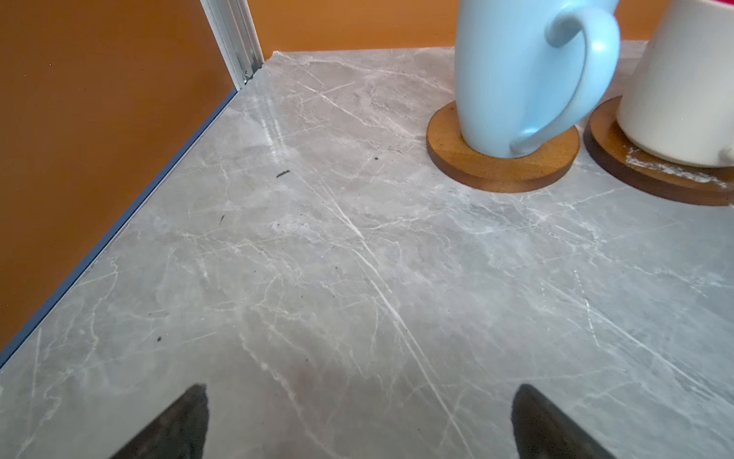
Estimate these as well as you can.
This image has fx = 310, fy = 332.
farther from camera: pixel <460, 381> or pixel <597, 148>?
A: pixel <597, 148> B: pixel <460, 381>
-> A
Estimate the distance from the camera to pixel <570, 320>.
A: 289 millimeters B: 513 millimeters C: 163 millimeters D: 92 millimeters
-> C
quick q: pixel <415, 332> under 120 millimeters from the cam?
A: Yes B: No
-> B
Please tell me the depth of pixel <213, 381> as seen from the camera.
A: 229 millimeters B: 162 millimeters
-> B
